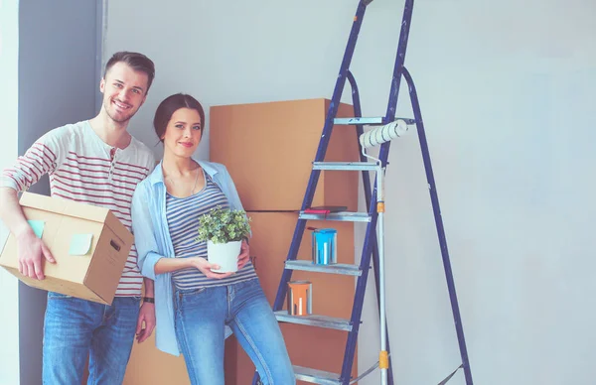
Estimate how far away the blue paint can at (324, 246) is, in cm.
214.1
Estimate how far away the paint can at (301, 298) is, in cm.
210.5
